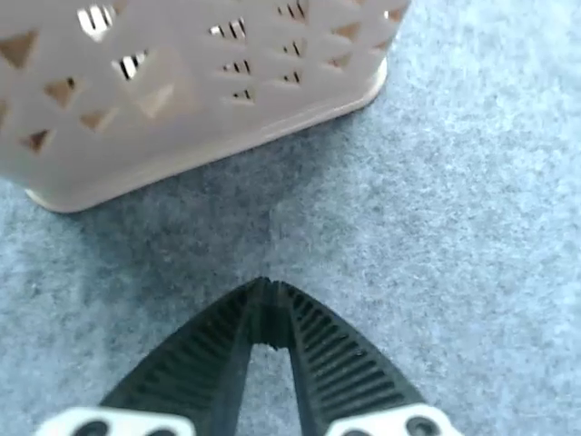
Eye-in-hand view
Point (x=500, y=277) lies at roughly 159 millimetres from the camera.
The estimated depth of point (x=214, y=125) from the camera is 156 millimetres.
Relative to the camera, point (x=155, y=251) sits at a depth of 158 millimetres.
distance from point (x=187, y=252) to point (x=16, y=173) is roughly 62 millimetres
